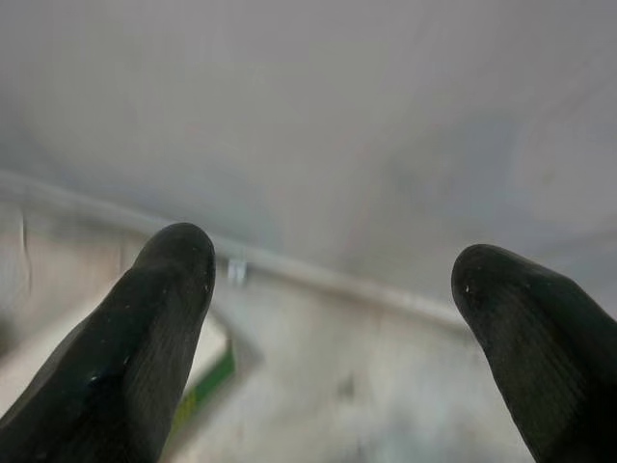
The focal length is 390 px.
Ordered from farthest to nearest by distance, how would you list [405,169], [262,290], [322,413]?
[262,290]
[322,413]
[405,169]

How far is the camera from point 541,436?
0.07 m

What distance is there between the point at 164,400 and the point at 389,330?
74.6cm

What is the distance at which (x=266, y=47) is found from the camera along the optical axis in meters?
0.36

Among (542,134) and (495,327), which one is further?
(542,134)

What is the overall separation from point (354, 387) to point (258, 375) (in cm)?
17.5

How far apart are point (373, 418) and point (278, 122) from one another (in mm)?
528

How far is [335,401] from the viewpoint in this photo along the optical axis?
27.34 inches

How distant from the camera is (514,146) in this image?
0.38m

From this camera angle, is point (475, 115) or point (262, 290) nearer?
point (475, 115)

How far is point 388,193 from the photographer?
19.03 inches

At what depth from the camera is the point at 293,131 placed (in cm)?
44.3

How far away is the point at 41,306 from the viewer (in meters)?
0.79

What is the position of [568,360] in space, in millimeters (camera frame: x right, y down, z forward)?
(41, 20, 62)

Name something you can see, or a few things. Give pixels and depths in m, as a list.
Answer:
- green-and-white box (207,381): 0.590 m

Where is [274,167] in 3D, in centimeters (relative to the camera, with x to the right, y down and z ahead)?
(-4.9, -8.6, 50.7)

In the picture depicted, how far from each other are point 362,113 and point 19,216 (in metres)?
0.84

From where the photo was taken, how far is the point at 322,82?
1.245 ft
